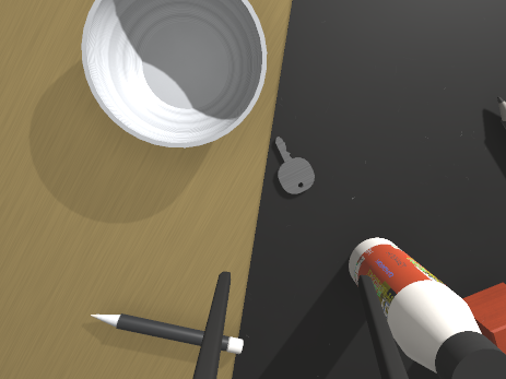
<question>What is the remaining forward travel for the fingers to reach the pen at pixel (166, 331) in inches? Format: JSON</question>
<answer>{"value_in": 2.0}</answer>
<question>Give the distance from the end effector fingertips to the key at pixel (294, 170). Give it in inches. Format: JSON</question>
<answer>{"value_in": 4.5}</answer>
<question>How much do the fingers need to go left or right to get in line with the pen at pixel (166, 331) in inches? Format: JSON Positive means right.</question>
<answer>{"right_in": -3.6}</answer>
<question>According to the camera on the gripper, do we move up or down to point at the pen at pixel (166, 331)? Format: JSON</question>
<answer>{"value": "down"}</answer>
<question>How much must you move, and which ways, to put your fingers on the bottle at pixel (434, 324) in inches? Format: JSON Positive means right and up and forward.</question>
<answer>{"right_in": 2.8, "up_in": -1.3, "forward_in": 0.0}</answer>
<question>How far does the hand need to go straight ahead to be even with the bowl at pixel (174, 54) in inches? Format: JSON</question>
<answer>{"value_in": 5.5}</answer>
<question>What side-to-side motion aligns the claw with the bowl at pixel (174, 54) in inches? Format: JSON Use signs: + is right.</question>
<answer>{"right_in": -3.2}</answer>
